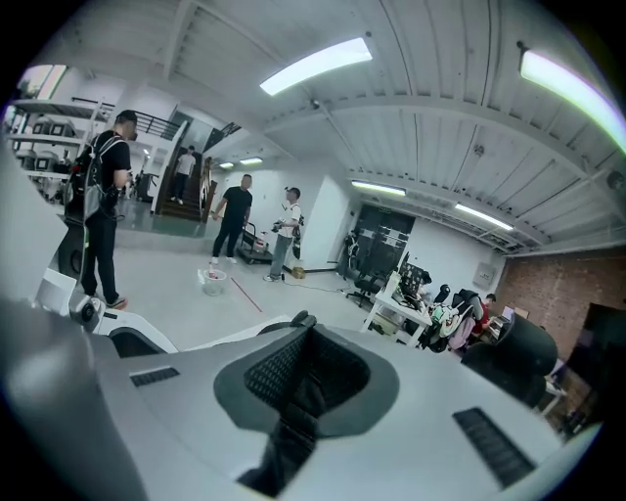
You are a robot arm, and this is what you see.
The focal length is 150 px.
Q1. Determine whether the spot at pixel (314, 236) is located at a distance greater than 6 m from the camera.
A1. No

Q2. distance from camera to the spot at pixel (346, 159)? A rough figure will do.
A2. Its depth is about 2.9 m.

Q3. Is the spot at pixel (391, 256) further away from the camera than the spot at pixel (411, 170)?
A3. Yes

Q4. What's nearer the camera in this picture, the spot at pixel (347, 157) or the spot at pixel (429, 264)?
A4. The spot at pixel (347, 157) is in front.

